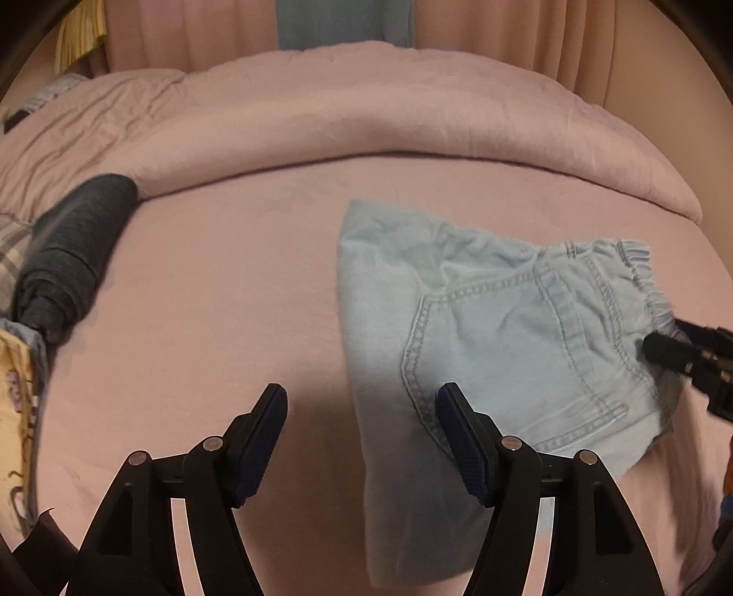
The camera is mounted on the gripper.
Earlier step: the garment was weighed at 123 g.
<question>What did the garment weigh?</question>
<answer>123 g</answer>
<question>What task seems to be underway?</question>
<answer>Folding clothes</answer>
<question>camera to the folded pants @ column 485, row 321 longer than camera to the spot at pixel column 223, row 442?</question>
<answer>yes</answer>
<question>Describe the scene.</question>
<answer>A light blue denim garment with a visible pocket lies on a pink sheet, with black gripper fingers in the foreground and another dark gripper at the right edge. A rolled dark grey cloth and some patterned fabric are on the left. Behind them are a bunched pink cover and curtains.</answer>
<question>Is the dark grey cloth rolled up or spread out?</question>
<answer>Rolled up</answer>
